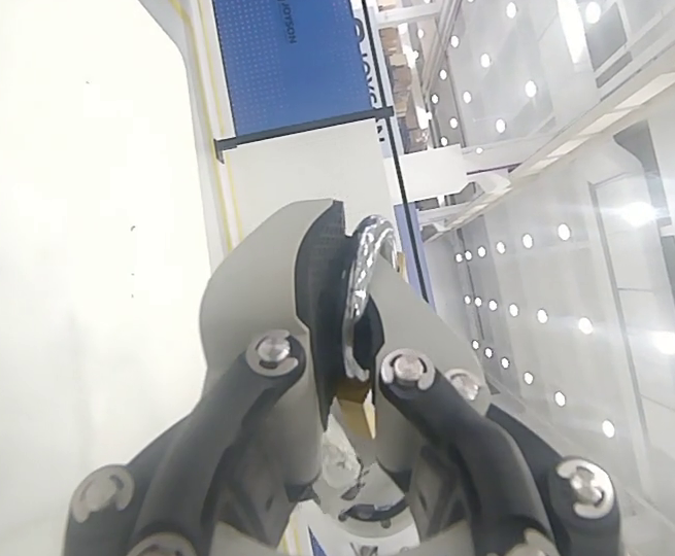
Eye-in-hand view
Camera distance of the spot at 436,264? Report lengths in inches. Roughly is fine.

About 278 inches from the camera.

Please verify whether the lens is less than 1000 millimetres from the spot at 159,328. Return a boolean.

true

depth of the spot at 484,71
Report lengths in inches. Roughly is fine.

I'd estimate 225 inches.

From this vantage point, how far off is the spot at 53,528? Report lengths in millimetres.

That's 301 millimetres.

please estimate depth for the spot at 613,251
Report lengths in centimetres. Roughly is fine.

487 centimetres from the camera.

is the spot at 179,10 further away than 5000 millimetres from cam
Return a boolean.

false

